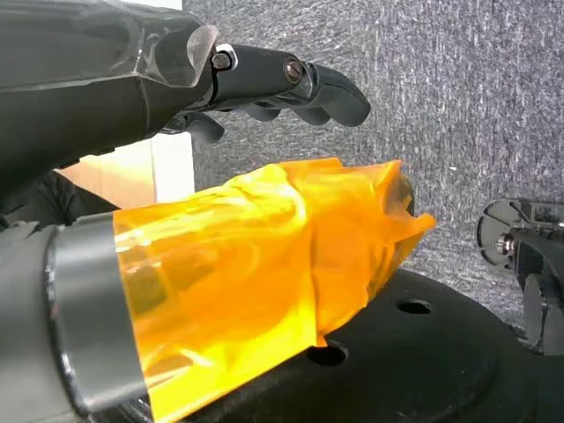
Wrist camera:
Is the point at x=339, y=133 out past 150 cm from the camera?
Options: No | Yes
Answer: No
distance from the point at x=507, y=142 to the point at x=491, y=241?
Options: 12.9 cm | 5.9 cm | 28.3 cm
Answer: 12.9 cm
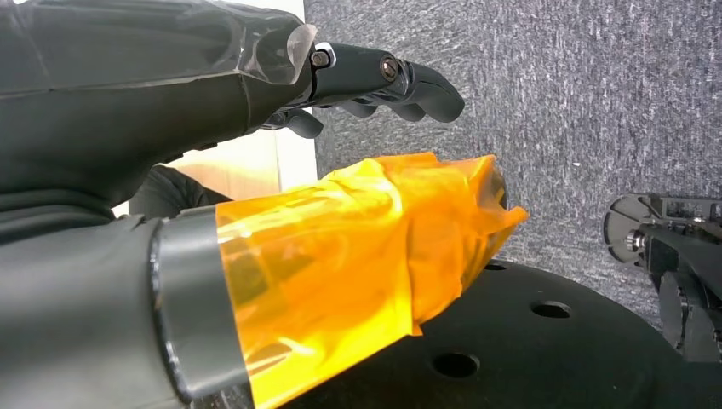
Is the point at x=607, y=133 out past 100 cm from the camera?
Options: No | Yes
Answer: No
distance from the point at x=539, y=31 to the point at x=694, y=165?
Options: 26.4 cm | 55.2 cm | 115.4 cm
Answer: 26.4 cm
